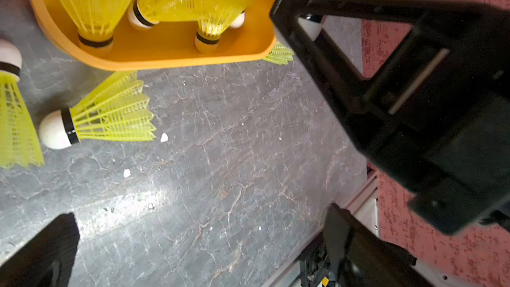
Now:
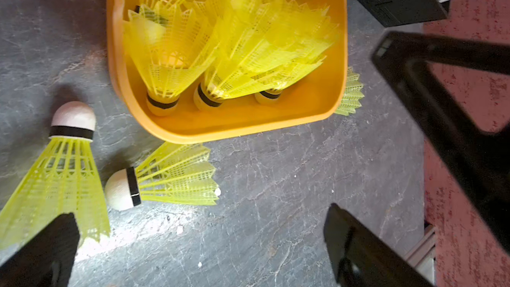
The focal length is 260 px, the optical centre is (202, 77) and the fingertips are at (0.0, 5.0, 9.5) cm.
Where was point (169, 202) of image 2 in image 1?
[108, 140]
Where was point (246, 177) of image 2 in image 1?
[193, 124]
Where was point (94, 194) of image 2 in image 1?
[22, 124]
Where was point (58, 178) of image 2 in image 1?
out of view
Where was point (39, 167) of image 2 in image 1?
out of view
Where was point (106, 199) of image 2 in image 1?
[39, 135]
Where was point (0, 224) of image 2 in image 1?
out of view
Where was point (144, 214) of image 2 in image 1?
[87, 158]
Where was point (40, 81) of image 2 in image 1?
out of view
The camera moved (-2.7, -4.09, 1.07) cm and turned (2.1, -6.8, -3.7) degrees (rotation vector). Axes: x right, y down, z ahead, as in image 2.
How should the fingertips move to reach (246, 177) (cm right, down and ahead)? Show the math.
Same point in image 1: (193, 124)
Lens distortion: small, but non-square pixels can throw off triangulation
Depth by eye ~ 28.5 cm
Right of the camera ~ 4.9 cm
Down from the camera ~ 10.3 cm
From the fingertips = (right, down, depth) - fingertips = (4.9, 10.3, 28.5) - (0.0, 5.0, 9.5) = (4.9, 5.3, 19.0) cm
If I closed now, would that point be between the fingertips? no
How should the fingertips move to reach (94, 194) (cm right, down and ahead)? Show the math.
Same point in image 1: (22, 124)
Lens distortion: small
Without the rotation = (22, 124) rotated by (-2.1, 6.8, 3.7) degrees = (61, 120)
Disparity in y = 120 - 194 = -74 px
Pixels from centre = 120 - 77 = 43 px
Depth = (focal length * move down - pixels from centre * move ahead) / disparity = (260 * (-4.09) - 43 * 1.07) / (-74) = (-1063.4 - 46.01) / (-74) = -1109.41 / (-74) = 15.0 cm
Right of the camera ~ -6.2 cm
Down from the camera ~ 6.3 cm
From the fingertips = (right, down, depth) - fingertips = (-6.2, 6.3, 15.0) - (0.0, 5.0, 9.5) = (-6.2, 1.3, 5.5) cm
If I closed now, would that point be between the fingertips? no
